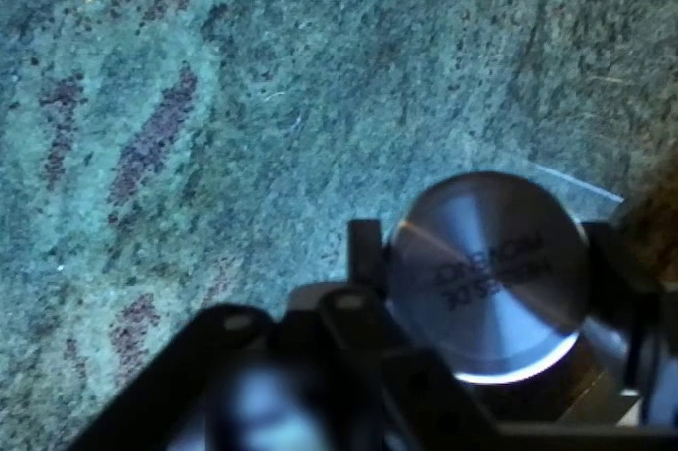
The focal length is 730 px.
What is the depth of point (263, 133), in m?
0.404
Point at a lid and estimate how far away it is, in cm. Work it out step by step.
Position in the image: (489, 261)
Endpoints: (487, 172), (487, 382)
Apparent span = 382 − 172 = 210 px
Physical span ≈ 4.3 cm
Depth = focal length × physical span / apparent span = 730 × 4.3 / 210 = 14.9 cm
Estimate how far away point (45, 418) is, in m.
0.413
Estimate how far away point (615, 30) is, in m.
0.441
